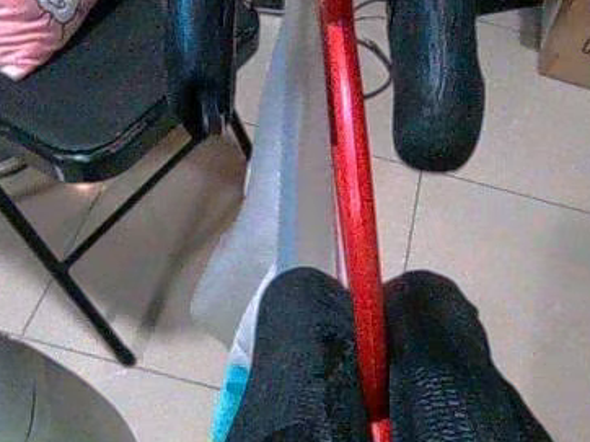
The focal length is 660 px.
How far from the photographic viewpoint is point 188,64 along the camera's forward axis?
116 millimetres

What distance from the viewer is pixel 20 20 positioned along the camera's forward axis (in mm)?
805

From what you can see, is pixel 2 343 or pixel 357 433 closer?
pixel 357 433

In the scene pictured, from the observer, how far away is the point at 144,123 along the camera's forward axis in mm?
792

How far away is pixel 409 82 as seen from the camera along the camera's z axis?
10.7cm

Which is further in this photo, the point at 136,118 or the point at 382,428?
the point at 136,118

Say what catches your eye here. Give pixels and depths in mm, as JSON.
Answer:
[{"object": "black folding chair", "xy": [48, 97], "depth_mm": 803}]

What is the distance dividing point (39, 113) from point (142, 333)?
36.1 centimetres

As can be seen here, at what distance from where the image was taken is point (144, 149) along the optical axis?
802 mm

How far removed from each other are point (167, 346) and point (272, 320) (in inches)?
36.55

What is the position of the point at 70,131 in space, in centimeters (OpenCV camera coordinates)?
(-25.2, -10.1, 77.3)

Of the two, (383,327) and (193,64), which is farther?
(193,64)

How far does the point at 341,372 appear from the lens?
70mm

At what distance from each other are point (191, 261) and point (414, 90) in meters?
0.985

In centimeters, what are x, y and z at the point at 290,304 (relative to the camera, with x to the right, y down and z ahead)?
(0.0, 1.0, 8.3)

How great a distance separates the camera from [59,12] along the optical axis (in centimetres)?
83.0

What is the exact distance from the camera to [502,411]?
0.209 ft

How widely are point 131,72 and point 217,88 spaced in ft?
2.479
